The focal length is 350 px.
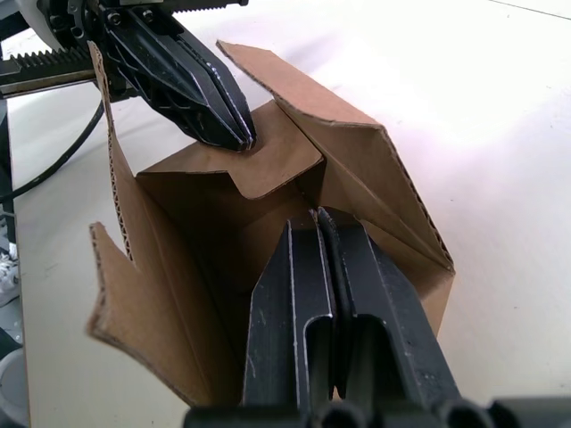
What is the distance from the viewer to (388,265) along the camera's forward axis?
6.9 cm

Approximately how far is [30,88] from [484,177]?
19.2 centimetres

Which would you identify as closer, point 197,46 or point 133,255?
point 133,255

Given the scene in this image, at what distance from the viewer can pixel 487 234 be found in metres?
0.143

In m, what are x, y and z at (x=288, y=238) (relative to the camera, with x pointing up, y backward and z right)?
(-0.006, -0.076, 0.001)

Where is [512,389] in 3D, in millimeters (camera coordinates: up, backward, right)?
(-58, -114, 75)

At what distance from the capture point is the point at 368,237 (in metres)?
0.075

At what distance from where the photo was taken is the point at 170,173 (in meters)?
0.129

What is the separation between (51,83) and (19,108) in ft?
0.833

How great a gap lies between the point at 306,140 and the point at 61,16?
114 millimetres

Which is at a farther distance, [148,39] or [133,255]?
[148,39]

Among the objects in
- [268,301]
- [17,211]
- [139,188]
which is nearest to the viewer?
[268,301]

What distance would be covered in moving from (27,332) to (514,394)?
0.757ft

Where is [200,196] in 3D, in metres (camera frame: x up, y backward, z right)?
(0.006, -0.142, -0.034)

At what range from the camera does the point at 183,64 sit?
0.123 metres

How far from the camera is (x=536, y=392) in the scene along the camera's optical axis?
0.367 ft

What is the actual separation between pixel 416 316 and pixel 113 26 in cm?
14.5

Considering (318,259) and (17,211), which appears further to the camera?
(17,211)

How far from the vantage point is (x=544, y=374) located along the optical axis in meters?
0.113

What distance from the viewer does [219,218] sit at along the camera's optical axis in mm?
151

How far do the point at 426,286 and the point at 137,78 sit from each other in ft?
0.414

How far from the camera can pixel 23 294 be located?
20.6cm

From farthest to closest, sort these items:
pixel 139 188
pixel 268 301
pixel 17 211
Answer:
pixel 17 211
pixel 139 188
pixel 268 301
